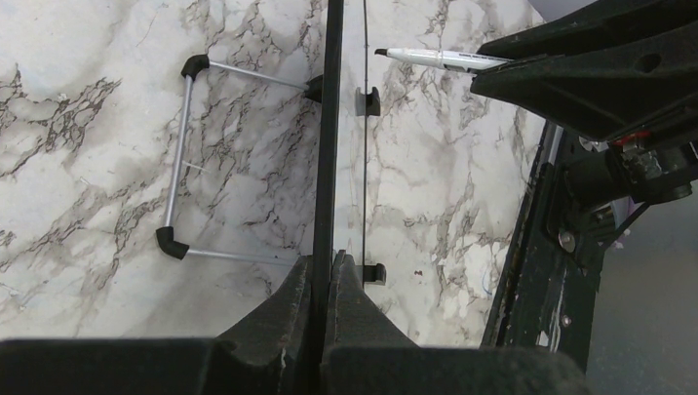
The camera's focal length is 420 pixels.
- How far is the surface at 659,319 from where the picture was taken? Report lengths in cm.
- 57.5 centimetres
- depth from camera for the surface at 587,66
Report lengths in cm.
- 19.6 centimetres
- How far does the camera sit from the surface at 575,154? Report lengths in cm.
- 57.3 centimetres
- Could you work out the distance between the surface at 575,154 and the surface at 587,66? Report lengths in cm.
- 42.6 centimetres
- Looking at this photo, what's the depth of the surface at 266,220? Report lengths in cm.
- 32.0 centimetres
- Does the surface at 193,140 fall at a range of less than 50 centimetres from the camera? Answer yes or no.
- Yes
